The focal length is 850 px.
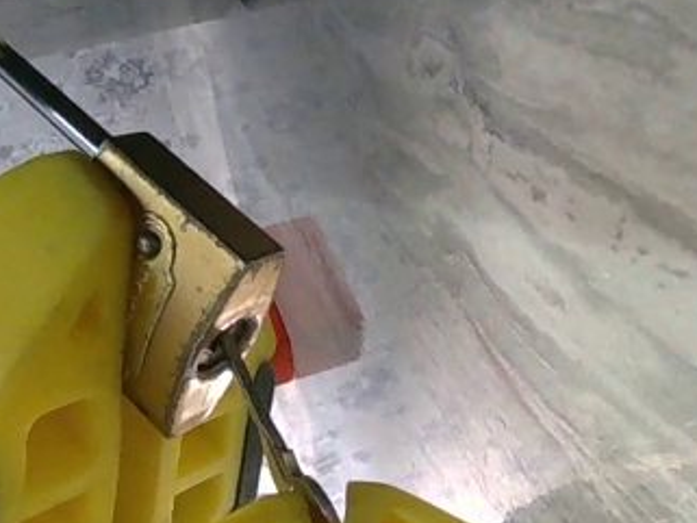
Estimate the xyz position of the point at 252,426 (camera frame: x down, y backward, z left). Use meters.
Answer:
(0.026, -0.134, 0.015)

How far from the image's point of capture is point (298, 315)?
0.935 feet

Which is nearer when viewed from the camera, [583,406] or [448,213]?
[583,406]

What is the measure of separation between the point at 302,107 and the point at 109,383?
0.338 feet

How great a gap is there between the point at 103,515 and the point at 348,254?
0.303 feet

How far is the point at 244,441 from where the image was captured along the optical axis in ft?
0.441

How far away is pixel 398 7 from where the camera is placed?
0.381ft

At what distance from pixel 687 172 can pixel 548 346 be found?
3.9 centimetres

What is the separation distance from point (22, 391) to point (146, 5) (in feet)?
0.381

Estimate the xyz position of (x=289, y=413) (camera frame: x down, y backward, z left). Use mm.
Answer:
(71, -401, 28)

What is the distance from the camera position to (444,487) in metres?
0.169

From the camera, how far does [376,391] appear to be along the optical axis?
0.661 feet

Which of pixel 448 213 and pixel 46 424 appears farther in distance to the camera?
pixel 448 213

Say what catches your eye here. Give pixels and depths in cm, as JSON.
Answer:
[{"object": "padlock", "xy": [196, 300], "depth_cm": 9.8}]

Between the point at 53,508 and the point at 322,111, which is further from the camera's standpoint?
the point at 322,111

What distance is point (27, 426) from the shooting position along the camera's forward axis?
9.4cm

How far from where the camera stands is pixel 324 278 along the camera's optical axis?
22.4cm

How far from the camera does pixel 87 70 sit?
1.991 feet
